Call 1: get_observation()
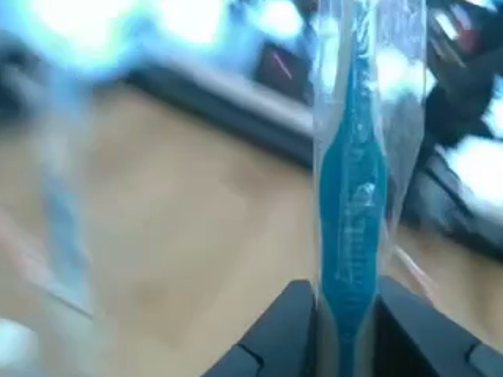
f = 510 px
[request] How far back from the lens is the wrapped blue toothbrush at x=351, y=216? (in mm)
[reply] ~88 mm.
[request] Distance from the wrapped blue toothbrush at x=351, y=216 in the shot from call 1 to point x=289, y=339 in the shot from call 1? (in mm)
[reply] ~25 mm.
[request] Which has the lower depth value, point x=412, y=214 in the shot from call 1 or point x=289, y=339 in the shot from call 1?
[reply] Point x=289, y=339 in the shot from call 1.
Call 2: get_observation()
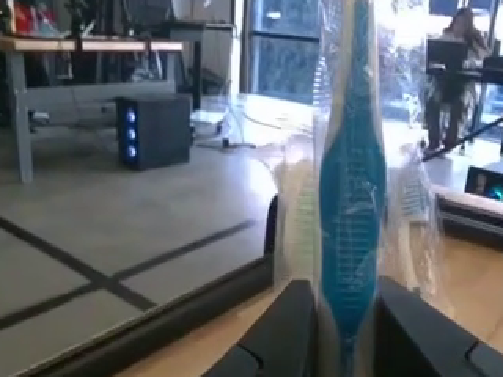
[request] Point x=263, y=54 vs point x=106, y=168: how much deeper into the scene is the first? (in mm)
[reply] ~1814 mm.
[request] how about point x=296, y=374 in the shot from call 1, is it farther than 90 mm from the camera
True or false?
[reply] False.
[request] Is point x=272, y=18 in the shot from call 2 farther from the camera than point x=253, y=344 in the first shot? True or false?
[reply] True.
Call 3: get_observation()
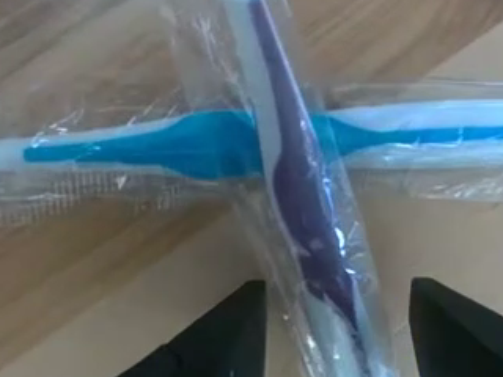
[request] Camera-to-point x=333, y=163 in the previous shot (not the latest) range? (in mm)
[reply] ~84 mm.
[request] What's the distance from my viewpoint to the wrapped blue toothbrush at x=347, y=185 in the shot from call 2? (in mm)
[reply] ~83 mm.
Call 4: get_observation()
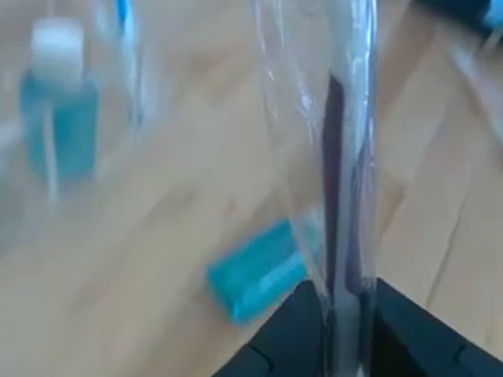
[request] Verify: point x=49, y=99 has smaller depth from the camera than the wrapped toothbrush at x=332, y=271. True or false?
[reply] False.
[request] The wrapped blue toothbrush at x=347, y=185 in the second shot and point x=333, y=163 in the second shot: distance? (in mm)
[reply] ~4 mm.
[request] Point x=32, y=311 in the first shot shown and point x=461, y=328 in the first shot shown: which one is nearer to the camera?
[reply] Point x=461, y=328 in the first shot shown.
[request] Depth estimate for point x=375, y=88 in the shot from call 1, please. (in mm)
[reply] ~88 mm.
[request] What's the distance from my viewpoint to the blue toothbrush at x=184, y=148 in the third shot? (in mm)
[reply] ~88 mm.
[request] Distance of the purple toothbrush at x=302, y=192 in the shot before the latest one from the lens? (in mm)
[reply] ~91 mm.
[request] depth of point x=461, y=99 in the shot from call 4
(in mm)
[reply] ~469 mm.
